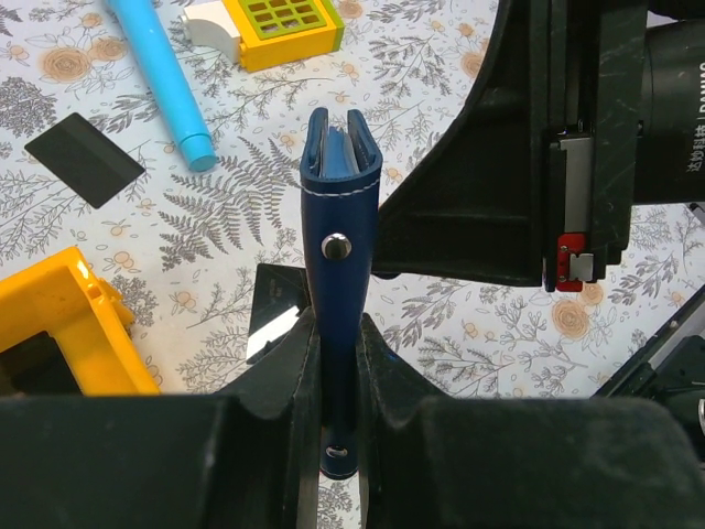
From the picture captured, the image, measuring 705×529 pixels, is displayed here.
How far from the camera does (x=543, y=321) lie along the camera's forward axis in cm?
40.7

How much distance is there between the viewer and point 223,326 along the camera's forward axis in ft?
1.132

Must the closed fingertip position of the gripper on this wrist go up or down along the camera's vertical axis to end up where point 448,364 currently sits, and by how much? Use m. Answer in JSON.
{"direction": "down", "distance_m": 0.065}

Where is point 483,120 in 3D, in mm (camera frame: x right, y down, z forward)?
(46, -49, 144)

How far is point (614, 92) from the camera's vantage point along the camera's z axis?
112mm

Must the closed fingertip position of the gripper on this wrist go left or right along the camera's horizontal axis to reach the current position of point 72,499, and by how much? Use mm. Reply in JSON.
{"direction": "left", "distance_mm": 17}

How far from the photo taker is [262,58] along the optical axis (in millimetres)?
423

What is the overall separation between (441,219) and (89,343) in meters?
0.283

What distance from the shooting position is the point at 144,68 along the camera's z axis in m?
0.381

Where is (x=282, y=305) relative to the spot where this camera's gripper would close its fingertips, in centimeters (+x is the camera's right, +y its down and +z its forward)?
(-5.0, 1.3, 21.1)

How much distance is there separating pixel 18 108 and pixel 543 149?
0.430 m

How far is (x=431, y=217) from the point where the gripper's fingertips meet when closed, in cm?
5.5

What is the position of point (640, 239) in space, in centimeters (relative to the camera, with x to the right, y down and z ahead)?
(32.3, -3.1, 46.5)

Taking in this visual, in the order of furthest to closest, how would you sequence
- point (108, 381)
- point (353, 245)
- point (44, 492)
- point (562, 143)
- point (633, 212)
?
point (633, 212) > point (108, 381) > point (562, 143) > point (353, 245) > point (44, 492)

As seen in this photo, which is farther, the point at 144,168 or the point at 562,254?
the point at 144,168

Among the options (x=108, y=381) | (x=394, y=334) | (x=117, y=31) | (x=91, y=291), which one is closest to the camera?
(x=91, y=291)

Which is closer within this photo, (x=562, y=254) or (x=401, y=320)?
(x=562, y=254)

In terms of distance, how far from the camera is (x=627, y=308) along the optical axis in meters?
0.432

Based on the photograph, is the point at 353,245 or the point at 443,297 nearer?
the point at 353,245

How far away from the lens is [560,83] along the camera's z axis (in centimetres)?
12.4

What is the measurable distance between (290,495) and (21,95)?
455mm

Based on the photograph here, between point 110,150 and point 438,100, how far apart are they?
1.090 feet

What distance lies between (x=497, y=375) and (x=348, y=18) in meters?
0.412

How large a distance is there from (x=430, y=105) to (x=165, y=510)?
490 millimetres

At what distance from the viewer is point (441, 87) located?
1.568 ft

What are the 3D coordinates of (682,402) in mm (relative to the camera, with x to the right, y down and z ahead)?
(288, 115, 363)

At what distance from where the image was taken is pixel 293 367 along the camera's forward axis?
92 millimetres
